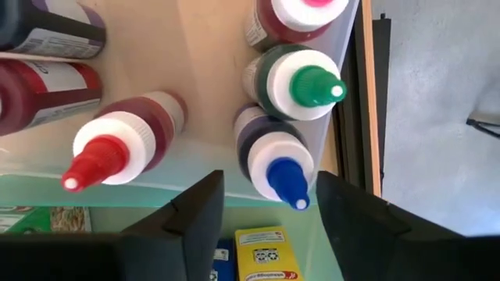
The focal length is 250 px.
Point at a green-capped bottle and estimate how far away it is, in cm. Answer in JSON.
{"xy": [301, 82], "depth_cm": 9.0}
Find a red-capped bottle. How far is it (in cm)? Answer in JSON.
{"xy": [117, 152], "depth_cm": 9.0}
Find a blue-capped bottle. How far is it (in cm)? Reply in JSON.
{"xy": [273, 159], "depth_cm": 10.2}
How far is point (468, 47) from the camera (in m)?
1.051
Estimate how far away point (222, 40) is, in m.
0.179
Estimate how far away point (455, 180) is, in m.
1.226
